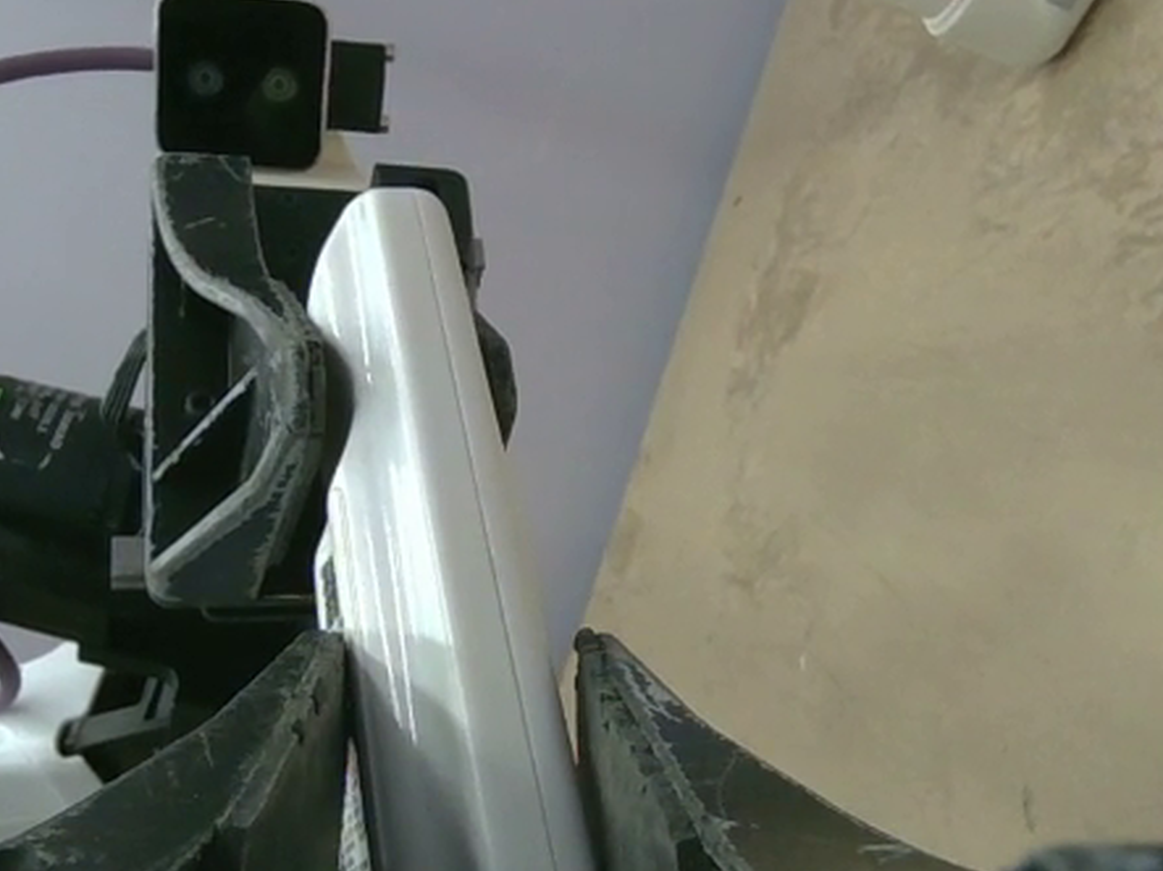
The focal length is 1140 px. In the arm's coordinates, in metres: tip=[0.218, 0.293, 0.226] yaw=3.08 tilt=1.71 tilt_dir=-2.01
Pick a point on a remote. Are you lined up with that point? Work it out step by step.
Remote: pixel (434, 549)
Going straight down, the gripper lands: right of the image
Error right in the image ≈ 0.015 m (as if seen from straight overhead; perspective puts the point's pixel left of the landing spot)
Error up in the image ≈ -0.003 m
Image right, in the arm's axes = (cos(yaw), sin(yaw)) = (cos(3.08), sin(3.08)) = (-0.998, 0.062)
Image up, in the arm's axes = (-sin(yaw), cos(yaw)) = (-0.062, -0.998)
Move = error right · image right + error up · image up = 0.015 · (-0.998, 0.062) + (-0.003) · (-0.062, -0.998) = (-0.015, 0.004) m
New position = tip + move = (0.218, 0.293) + (-0.015, 0.004) = (0.203, 0.297) m
Length of the move = √((-0.015)² + 0.004²) = 0.016 m
Lined up (within 0.02 m)? 0.016 < 0.02, so yes
